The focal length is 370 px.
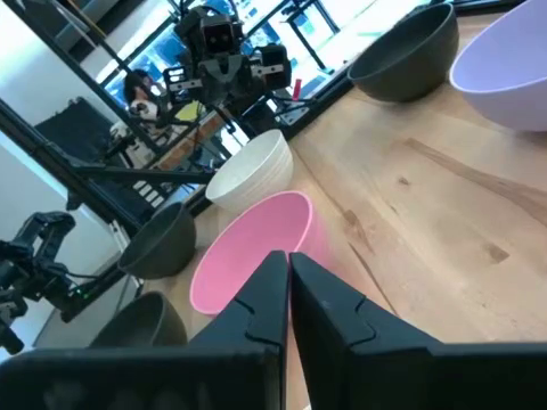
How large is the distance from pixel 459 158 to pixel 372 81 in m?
0.19

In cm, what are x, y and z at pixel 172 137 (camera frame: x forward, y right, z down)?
(192.7, -53.0, -35.6)

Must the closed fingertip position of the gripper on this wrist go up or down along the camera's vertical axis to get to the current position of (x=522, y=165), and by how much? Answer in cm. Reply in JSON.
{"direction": "up", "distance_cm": 5.0}

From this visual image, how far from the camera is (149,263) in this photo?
0.57 m

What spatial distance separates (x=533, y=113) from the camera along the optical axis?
269 millimetres

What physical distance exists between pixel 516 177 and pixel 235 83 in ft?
1.21

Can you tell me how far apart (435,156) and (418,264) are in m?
0.14

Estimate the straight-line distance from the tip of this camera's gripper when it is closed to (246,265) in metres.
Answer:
0.30

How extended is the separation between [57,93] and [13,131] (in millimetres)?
3675

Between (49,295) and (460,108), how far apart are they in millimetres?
881

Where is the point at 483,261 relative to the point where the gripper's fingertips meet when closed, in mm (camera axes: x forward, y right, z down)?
(156, 142, 22)

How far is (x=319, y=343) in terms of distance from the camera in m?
0.08

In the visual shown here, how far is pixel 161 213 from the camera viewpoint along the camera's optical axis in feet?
2.24

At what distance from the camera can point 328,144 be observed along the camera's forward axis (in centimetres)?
60.2

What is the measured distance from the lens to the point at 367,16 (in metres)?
4.34

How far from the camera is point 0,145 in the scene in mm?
3663

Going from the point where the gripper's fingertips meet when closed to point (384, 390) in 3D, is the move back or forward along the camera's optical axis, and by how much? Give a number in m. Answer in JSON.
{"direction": "back", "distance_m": 0.060}

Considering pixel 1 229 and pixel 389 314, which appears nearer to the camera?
pixel 389 314

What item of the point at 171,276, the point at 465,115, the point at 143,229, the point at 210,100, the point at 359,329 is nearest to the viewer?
the point at 359,329

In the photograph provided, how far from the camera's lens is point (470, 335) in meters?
0.23

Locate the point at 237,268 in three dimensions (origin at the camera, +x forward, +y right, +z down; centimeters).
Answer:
(40.4, -3.9, 6.9)

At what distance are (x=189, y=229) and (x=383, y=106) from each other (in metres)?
0.36

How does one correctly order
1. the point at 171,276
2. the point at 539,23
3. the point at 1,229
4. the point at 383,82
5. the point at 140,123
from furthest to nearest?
1. the point at 1,229
2. the point at 140,123
3. the point at 171,276
4. the point at 383,82
5. the point at 539,23

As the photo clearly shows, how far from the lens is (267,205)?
1.312ft

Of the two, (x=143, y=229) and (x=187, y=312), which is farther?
(x=143, y=229)

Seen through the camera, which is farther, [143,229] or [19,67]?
[19,67]

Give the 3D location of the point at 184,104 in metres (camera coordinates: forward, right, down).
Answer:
(0.557, -0.136, -0.153)
